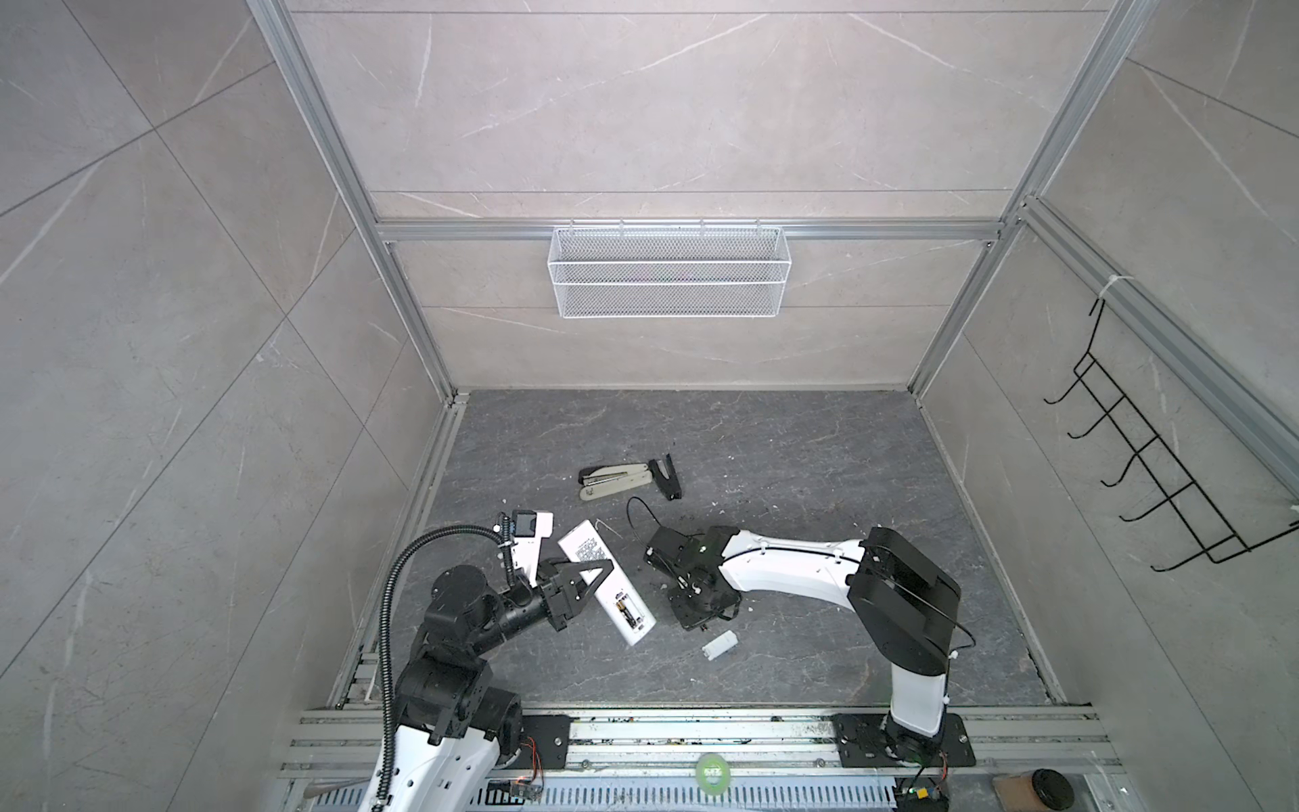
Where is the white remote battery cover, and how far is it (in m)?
(722, 643), 0.846 m
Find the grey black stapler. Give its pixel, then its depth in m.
(598, 480), 1.036 m
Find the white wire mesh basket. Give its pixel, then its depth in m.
(590, 279), 0.898 m
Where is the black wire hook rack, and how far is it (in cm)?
(1214, 538), 60.0 cm
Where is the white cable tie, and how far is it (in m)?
(1113, 278), 0.709 m
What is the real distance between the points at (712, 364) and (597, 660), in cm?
71.0
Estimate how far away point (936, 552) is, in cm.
96.3
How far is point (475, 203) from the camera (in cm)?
91.1
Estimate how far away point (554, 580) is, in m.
0.599
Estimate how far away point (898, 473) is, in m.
1.076
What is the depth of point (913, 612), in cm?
48.0
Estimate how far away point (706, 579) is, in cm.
63.6
